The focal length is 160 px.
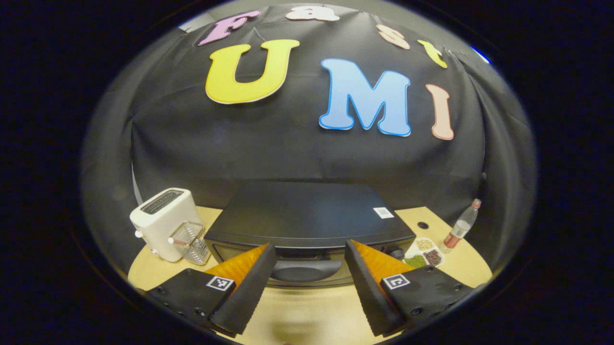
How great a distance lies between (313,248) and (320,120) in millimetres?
413

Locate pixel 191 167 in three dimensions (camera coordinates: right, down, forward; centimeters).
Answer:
(-45.8, -3.7, 47.5)

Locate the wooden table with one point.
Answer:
[307,316]

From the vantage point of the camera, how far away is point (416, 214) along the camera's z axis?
0.550 meters

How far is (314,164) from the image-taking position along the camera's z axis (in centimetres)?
50.9

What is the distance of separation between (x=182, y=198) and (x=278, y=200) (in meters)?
0.298

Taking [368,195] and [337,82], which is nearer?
[368,195]

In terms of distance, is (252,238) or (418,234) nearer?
(252,238)

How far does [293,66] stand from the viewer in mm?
386

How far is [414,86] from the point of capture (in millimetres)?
410

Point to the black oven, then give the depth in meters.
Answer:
[307, 225], 0.227 meters

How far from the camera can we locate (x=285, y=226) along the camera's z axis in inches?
8.71

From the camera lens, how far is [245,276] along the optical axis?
0.246ft

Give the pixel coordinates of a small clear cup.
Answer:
(188,242)

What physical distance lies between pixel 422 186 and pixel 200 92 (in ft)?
3.369

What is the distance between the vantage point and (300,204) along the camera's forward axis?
291 mm

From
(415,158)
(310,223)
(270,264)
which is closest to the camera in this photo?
(270,264)

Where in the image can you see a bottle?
(459, 227)

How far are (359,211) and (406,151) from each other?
409 millimetres

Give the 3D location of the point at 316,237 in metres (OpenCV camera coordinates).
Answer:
(0.013, 0.098, 0.199)

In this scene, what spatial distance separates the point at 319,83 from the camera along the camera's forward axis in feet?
1.354

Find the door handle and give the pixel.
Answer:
[306,270]

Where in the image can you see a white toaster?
[160,223]
